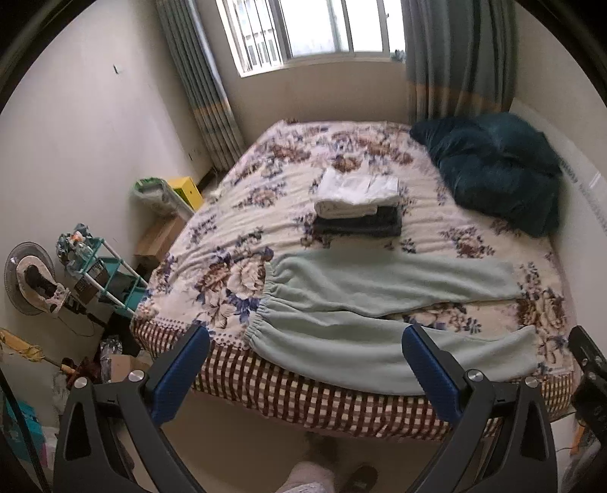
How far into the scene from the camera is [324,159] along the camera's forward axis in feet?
3.78

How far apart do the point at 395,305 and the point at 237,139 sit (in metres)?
2.04

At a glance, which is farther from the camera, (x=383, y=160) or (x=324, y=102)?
(x=324, y=102)

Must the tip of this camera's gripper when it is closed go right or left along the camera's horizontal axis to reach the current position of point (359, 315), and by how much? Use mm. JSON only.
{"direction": "right", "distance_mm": 150}

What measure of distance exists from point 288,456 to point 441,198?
1.28 m

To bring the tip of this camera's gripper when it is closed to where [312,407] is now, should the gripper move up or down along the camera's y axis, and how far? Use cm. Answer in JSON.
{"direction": "down", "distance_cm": 31.3}

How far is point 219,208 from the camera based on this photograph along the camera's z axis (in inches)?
41.46

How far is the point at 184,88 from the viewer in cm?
148.7

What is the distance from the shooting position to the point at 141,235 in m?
1.51

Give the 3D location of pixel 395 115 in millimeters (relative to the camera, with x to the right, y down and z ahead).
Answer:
(729, -1121, 1439)

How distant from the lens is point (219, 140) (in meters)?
1.94

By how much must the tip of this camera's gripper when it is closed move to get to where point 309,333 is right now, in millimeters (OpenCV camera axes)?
(20, 158, 447)

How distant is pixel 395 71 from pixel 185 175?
6.585ft

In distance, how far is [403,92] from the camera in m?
1.27

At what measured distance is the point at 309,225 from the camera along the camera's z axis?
2.835ft

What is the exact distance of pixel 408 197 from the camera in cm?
87.0

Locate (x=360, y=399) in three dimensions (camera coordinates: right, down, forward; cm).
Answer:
(13.8, 33.0, 45.6)

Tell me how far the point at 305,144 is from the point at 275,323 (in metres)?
1.12

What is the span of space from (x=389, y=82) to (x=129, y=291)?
2.32 metres

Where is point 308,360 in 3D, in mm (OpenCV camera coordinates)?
(15, 249, 525)

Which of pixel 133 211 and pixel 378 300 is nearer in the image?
pixel 378 300

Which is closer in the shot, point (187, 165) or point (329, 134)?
point (329, 134)

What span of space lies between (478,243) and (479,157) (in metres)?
0.39

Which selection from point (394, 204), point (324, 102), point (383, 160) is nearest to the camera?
point (394, 204)

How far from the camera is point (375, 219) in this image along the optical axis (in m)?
0.73

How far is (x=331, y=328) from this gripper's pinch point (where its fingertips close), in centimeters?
46.7

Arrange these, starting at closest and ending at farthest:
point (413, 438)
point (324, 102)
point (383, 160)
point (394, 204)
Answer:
point (413, 438), point (394, 204), point (383, 160), point (324, 102)
